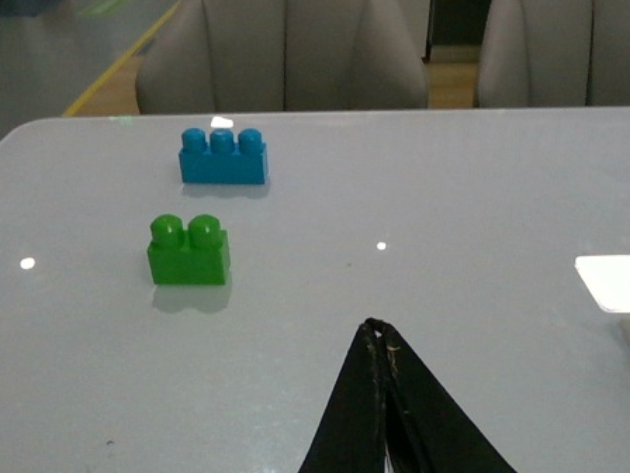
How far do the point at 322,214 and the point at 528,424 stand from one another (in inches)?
11.51

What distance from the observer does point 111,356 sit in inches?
17.17

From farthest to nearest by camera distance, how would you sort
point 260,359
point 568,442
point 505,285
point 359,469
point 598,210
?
point 598,210
point 505,285
point 260,359
point 568,442
point 359,469

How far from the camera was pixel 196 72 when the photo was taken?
0.919 meters

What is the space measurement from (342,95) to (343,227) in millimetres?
429

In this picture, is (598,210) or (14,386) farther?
(598,210)

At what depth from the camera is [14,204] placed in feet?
2.048

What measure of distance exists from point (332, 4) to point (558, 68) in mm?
406

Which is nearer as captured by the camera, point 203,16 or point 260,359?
point 260,359

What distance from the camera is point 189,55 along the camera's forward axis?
90.4 centimetres

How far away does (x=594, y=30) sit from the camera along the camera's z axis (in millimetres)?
941

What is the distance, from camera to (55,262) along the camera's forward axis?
533mm

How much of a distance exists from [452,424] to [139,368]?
0.389 metres

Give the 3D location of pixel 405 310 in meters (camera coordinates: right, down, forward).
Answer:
(0.076, 0.061, 0.477)

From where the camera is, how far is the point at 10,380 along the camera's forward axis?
1.378 feet

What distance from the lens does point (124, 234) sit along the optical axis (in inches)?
22.42

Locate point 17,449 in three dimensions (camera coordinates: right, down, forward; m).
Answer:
(-0.195, 0.139, 0.373)

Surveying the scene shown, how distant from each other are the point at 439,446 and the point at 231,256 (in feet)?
1.556

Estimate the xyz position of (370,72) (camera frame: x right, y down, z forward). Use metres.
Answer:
(0.090, -0.264, 0.893)

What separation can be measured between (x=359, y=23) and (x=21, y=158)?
1.791ft

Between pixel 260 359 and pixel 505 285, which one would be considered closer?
pixel 260 359

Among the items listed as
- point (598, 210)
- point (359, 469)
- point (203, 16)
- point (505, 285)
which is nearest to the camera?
point (359, 469)

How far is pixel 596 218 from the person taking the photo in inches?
22.99
